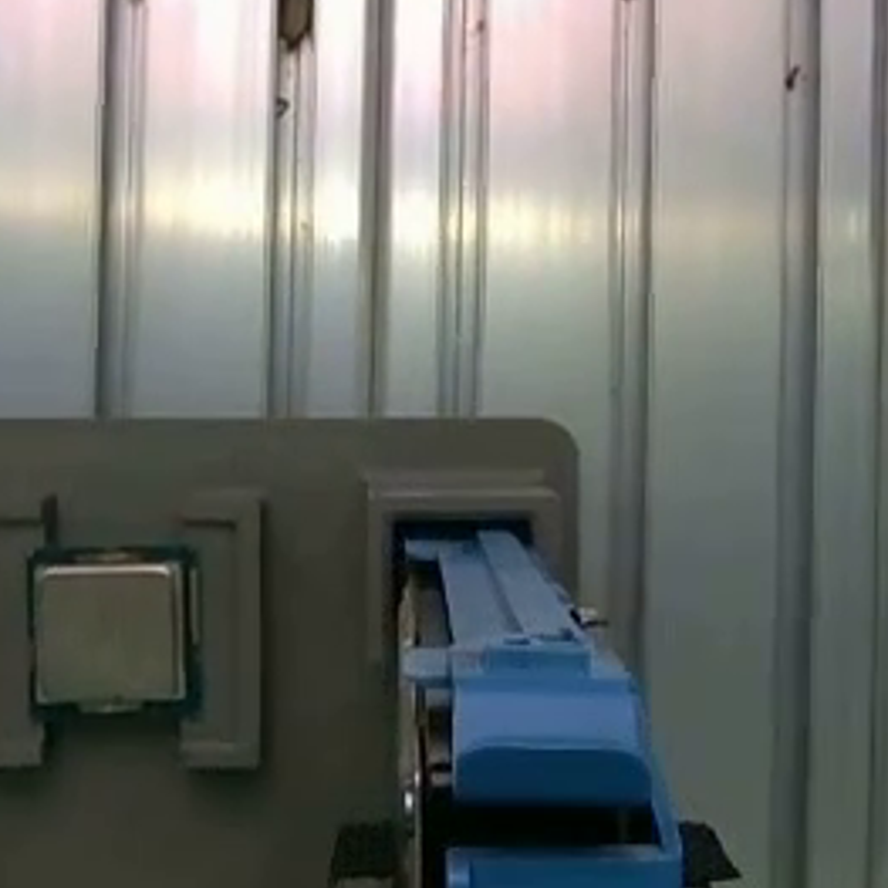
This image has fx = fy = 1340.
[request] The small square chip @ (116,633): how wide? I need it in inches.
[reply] I'd put it at 1.3 inches.
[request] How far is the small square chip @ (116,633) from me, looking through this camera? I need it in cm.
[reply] 28.8 centimetres, roughly.
